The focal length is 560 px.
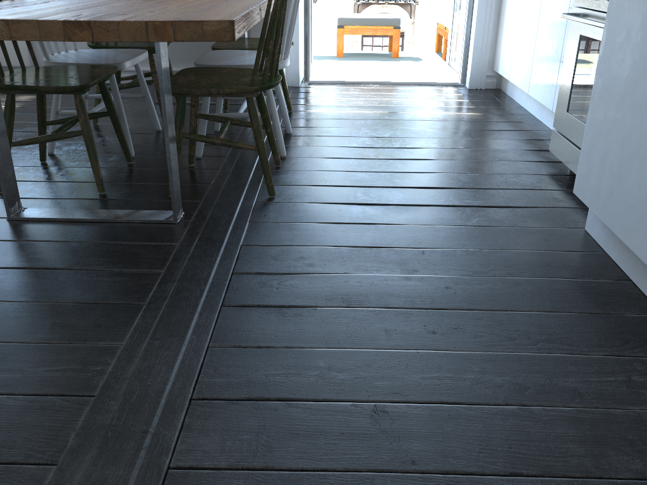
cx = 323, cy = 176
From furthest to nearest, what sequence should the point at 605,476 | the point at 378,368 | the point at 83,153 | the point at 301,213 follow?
the point at 83,153 > the point at 301,213 > the point at 378,368 > the point at 605,476

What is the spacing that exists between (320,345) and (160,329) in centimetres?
41

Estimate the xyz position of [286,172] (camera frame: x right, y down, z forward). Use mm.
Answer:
(-165, -18, 2476)

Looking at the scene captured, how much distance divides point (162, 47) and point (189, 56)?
240 centimetres

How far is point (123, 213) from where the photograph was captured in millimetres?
2034

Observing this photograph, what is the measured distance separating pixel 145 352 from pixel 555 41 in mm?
2560

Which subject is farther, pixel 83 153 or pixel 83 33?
pixel 83 153

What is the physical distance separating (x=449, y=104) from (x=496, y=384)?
2.63 meters

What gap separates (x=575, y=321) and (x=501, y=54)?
275 cm

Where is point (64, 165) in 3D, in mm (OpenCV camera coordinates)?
(-1178, -47, 2527)

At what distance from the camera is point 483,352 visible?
1.35 metres

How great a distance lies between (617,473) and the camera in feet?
3.40

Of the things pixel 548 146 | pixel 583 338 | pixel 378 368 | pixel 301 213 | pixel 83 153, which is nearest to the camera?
pixel 378 368

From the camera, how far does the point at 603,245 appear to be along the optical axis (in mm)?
1844

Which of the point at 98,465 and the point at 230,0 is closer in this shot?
the point at 98,465

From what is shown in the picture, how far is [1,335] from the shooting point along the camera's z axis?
1.40 meters

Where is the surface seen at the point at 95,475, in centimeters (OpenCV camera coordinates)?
(-42, 55, 102)

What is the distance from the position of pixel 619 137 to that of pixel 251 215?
4.08 feet

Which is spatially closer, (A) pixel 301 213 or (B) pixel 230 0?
(A) pixel 301 213

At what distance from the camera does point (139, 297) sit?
156 cm

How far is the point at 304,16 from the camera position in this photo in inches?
152

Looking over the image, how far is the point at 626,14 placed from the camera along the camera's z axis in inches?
62.6

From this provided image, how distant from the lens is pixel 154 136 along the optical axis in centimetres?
296
